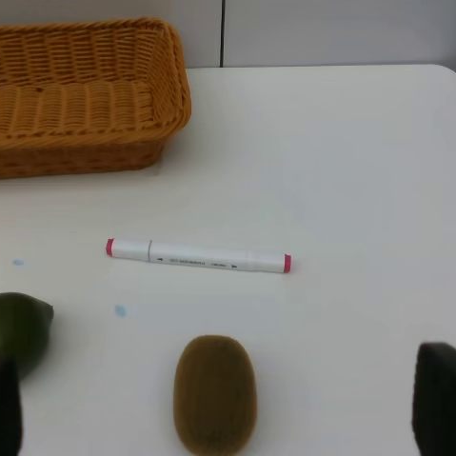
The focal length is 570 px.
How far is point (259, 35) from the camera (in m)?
0.649
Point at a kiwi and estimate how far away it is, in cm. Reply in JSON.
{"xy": [215, 392], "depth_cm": 35.8}
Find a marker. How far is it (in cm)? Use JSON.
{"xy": [196, 256], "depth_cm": 47.6}
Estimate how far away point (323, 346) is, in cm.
42.9
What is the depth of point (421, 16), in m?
0.641
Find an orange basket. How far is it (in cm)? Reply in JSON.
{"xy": [36, 99], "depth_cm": 62.1}
